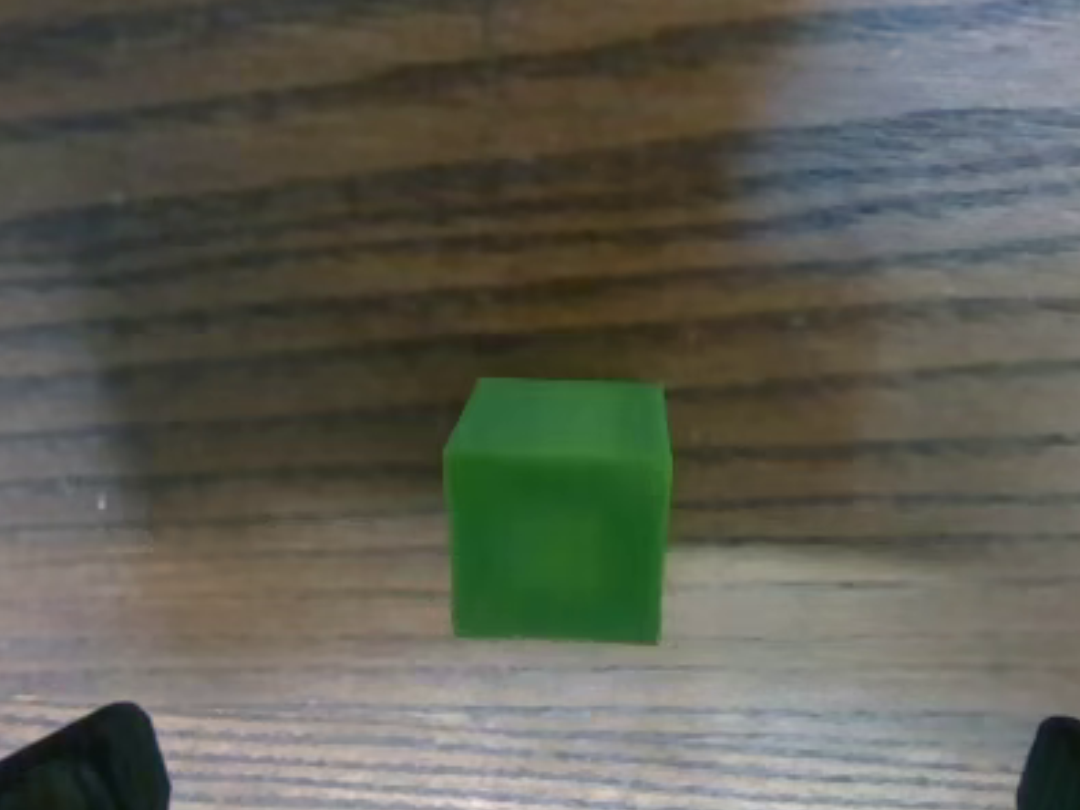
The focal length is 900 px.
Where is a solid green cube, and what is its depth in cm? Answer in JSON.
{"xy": [556, 450], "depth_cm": 10.1}
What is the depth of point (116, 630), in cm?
14.3
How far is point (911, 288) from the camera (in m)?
0.12
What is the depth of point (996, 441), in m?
0.12
